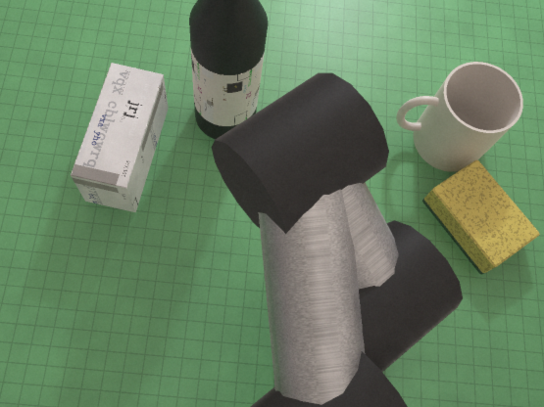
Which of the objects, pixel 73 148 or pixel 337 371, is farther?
pixel 73 148

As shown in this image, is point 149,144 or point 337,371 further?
point 149,144

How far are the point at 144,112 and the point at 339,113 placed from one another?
30.1 cm

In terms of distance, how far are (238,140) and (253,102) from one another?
0.275 meters

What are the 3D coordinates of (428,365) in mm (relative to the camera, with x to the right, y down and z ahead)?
(173, 179, 664)

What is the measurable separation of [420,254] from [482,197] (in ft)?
0.890

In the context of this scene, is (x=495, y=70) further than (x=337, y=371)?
Yes

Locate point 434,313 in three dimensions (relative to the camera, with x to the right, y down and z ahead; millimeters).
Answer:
(126, 85, 465)

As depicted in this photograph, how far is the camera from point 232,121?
0.689 m

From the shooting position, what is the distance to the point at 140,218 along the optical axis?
2.268 feet

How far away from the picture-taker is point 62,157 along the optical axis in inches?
27.88

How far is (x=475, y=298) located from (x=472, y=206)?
10.7 cm

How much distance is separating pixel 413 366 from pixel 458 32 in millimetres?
457

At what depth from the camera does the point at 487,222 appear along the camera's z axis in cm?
68.6

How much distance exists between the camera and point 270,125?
41.5 cm

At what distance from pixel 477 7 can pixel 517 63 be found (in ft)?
0.326

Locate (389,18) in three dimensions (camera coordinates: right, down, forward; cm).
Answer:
(16.2, -25.6, 82.1)

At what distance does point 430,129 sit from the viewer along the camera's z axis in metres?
0.705

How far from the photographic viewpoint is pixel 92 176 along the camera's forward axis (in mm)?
619

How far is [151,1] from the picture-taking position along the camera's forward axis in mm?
795

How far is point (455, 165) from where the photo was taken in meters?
0.731
